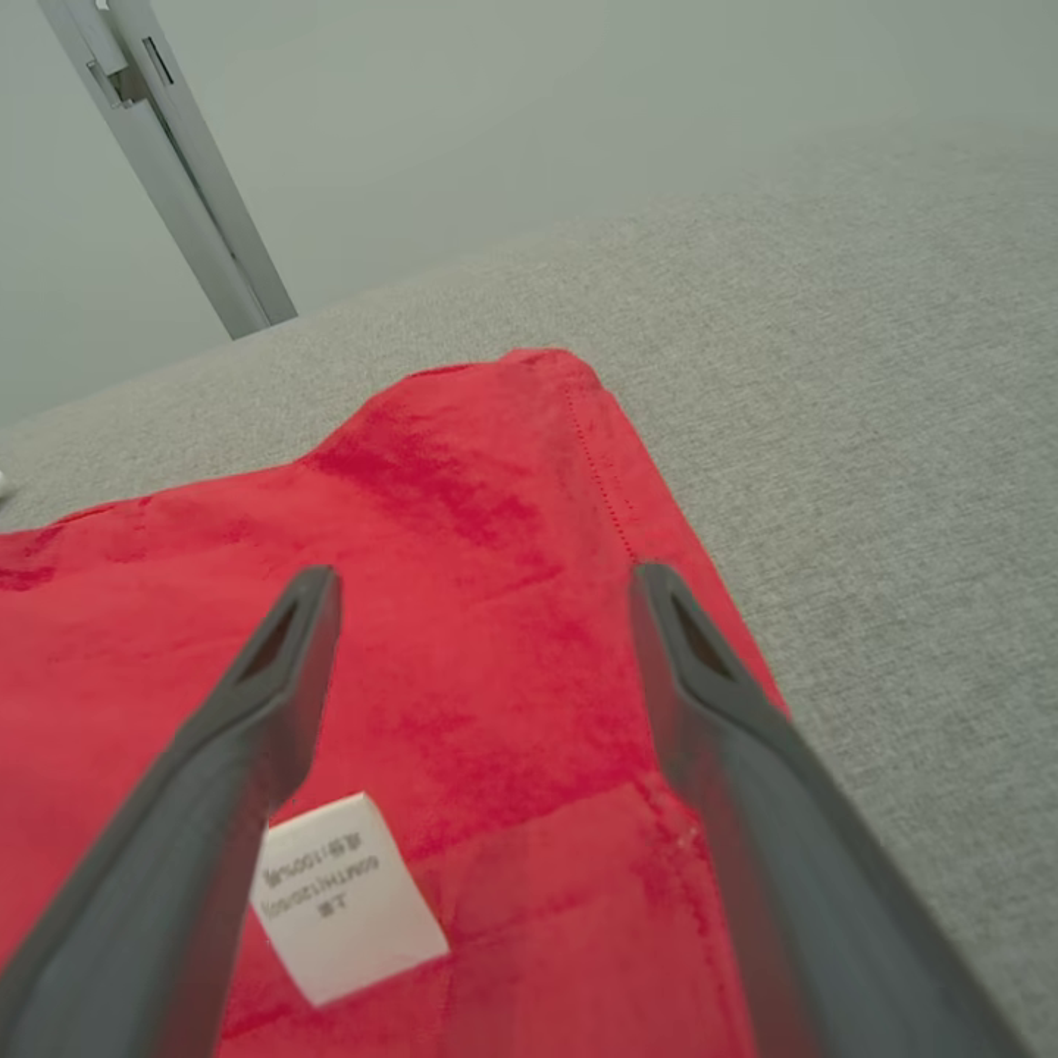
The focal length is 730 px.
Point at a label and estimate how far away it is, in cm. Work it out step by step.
Location: (346, 898)
Edge pixels: (265, 934), (406, 868)
Size in pixels = √((406 − 265)² + (934 − 868)²) = 156 px
True size ≈ 2.6 cm
Depth = focal length × true size ÷ size in pixels = 730 × 2.6 ÷ 156 = 12.2 cm
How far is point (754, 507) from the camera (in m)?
0.191
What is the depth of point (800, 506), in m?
0.188
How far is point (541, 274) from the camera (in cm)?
34.0
